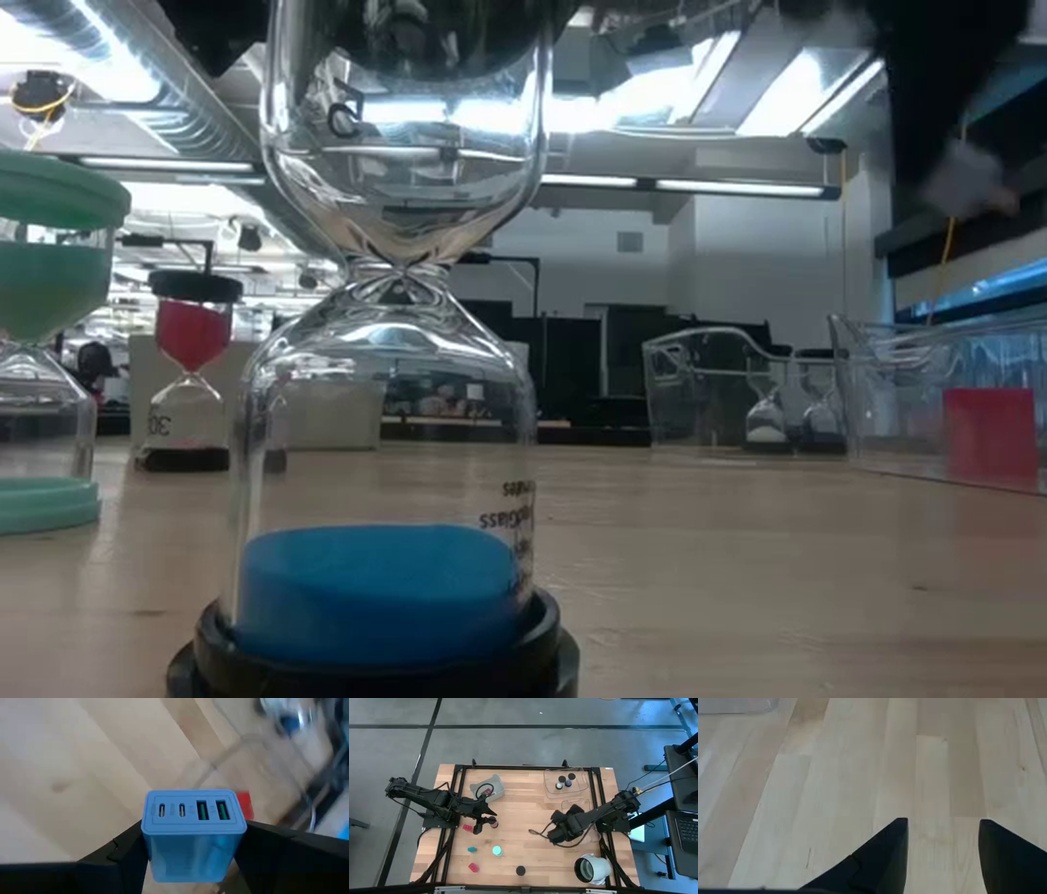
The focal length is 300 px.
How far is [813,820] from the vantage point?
37.1 centimetres

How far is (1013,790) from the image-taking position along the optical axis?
1.280 feet

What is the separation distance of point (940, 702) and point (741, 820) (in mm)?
338

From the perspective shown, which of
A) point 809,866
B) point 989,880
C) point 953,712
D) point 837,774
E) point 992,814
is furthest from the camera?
point 953,712

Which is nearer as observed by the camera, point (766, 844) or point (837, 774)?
point (766, 844)

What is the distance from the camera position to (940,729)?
1.470 ft

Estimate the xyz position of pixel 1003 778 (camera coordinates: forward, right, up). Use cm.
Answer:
(40.0, 18.4, 2.4)

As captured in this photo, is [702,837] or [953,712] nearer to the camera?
[702,837]

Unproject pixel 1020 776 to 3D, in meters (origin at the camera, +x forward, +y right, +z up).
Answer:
(0.402, 0.211, 0.027)

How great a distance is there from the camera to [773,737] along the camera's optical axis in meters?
0.44

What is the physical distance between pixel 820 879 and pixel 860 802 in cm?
31.7

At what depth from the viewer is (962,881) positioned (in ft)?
1.08

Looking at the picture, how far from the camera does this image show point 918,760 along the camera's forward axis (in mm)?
418

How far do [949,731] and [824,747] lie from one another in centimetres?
18.6

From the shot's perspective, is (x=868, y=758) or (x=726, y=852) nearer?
(x=726, y=852)

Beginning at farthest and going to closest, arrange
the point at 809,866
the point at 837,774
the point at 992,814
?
the point at 837,774
the point at 992,814
the point at 809,866

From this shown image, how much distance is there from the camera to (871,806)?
38.1cm

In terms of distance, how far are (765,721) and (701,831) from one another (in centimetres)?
17.6

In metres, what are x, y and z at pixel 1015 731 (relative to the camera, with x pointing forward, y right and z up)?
(0.446, 0.228, 0.101)

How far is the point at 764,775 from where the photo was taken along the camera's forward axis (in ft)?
1.33

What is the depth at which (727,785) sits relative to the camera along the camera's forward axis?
0.40m

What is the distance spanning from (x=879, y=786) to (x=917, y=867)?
0.381 feet

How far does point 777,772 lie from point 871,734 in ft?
0.46
